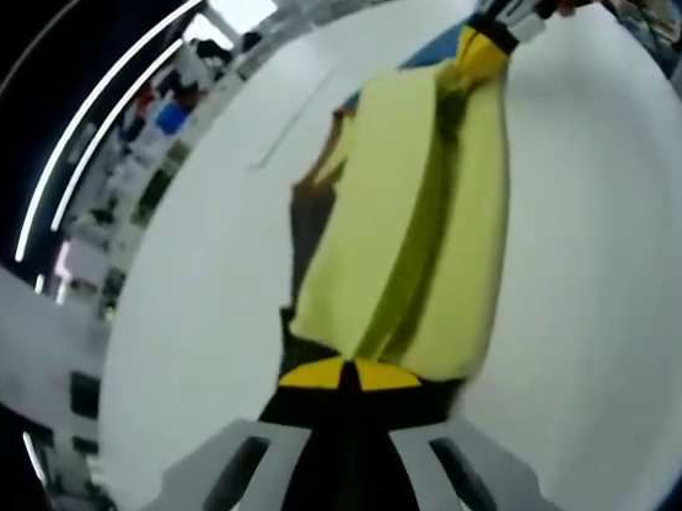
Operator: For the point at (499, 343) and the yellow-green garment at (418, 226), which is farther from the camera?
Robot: The yellow-green garment at (418, 226)
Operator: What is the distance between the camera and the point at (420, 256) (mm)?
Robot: 158 mm
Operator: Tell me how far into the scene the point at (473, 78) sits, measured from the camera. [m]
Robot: 0.185 m
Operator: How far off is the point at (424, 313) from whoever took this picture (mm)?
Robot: 148 mm
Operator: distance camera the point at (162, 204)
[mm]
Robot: 682 mm
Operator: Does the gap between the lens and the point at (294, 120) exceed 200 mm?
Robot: Yes
